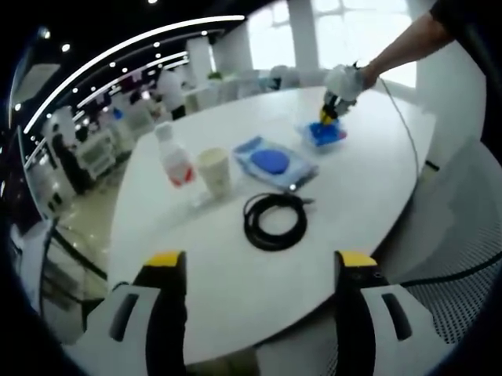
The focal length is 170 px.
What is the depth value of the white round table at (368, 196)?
It's about 0.285 meters away.
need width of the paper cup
Roughly 0.055 meters.
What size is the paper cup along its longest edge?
Around 0.101 meters, longest side.
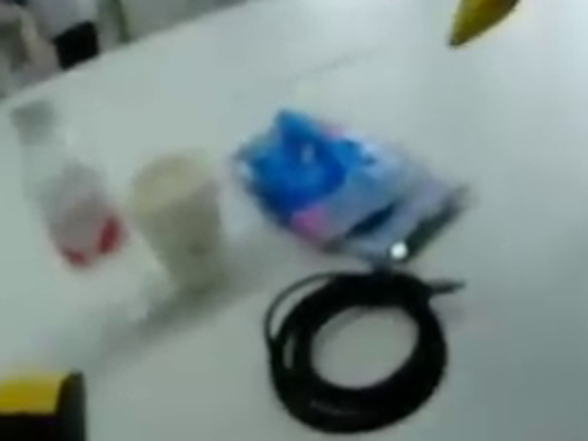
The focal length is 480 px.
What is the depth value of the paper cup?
It's about 0.304 meters away.
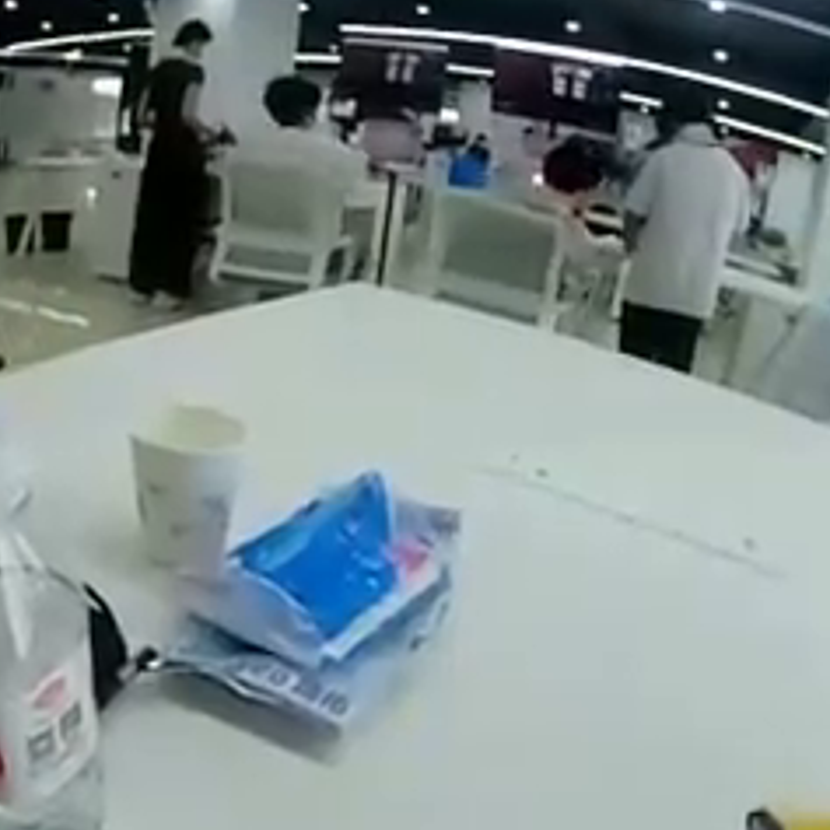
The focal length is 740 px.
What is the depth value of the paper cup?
It's about 0.422 meters away.
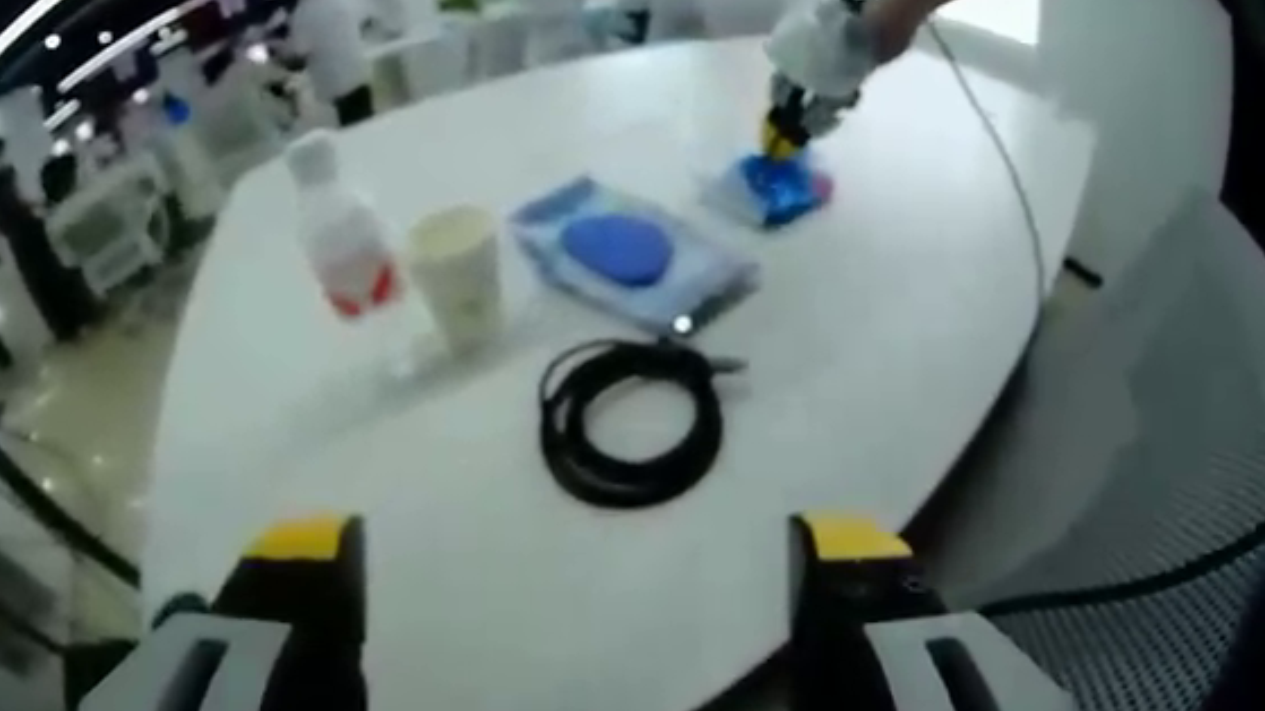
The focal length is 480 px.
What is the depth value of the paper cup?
It's about 0.302 meters away.
